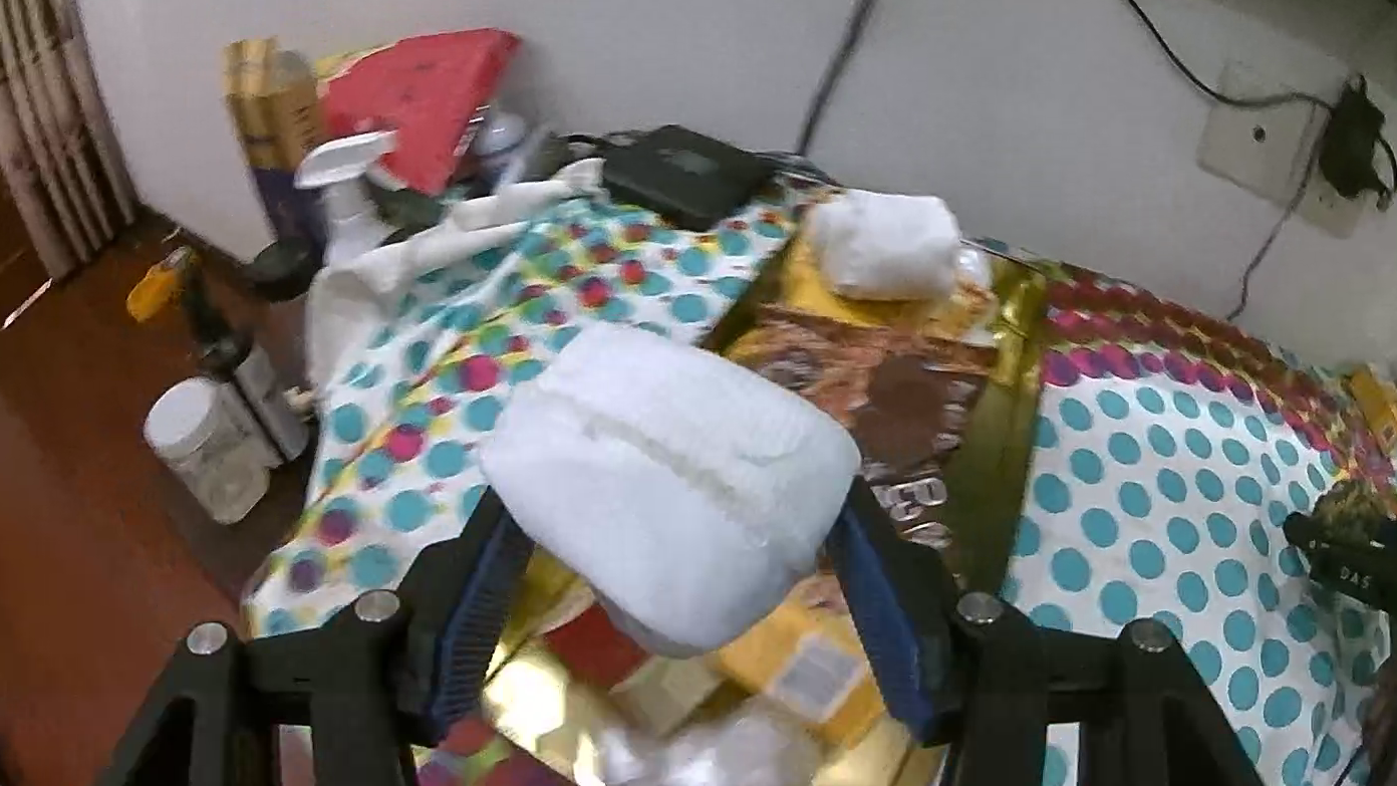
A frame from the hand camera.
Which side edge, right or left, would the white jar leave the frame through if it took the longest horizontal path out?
right
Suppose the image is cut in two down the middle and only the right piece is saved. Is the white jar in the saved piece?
no
